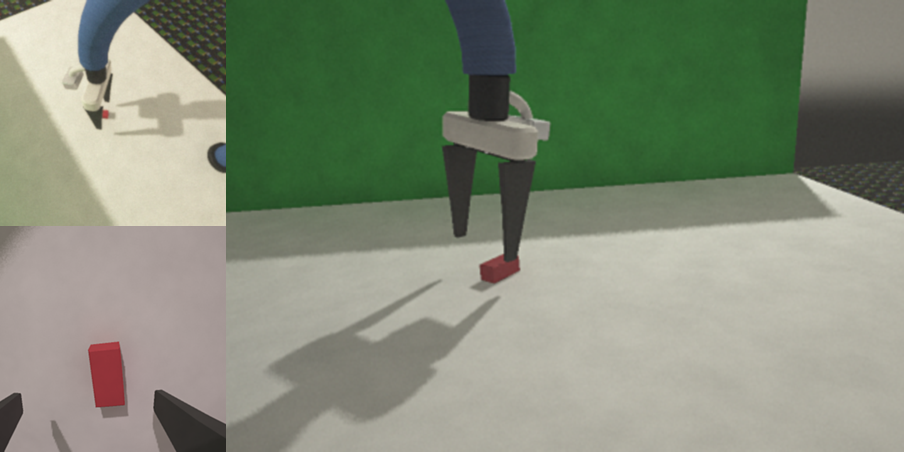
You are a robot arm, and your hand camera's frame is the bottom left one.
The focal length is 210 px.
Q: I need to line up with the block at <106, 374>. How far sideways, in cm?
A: 1.5 centimetres to the right
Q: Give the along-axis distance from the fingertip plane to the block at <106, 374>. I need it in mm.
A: about 14 millimetres
